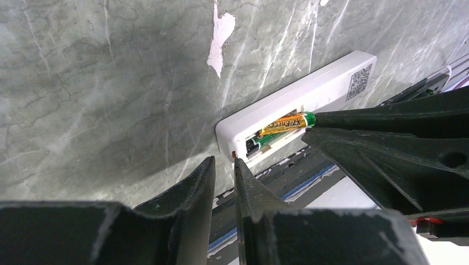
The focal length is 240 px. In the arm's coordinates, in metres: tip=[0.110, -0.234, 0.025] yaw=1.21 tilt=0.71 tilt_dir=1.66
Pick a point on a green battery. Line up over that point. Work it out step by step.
Green battery: pixel (258, 142)
Spot straight below the gripper: (208, 147)
Error right in the picture: about 0.026 m
Error up in the picture: about 0.005 m
Picture right, in the arm's axes = (cos(yaw), sin(yaw)) = (cos(1.21), sin(1.21)) = (0.353, 0.936)
Picture up, in the arm's axes = (-sin(yaw), cos(yaw)) = (-0.936, 0.353)
Move = error right * picture right + error up * picture up = 0.026 * (0.353, 0.936) + 0.005 * (-0.936, 0.353) = (0.004, 0.026) m
Goal = tip + move = (0.110, -0.234) + (0.004, 0.026) = (0.114, -0.208) m
Distance to move = sqrt(0.004^2 + 0.026^2) = 0.026 m
Lined up before the move (within 0.02 m)? 0.026 >= 0.02, so no
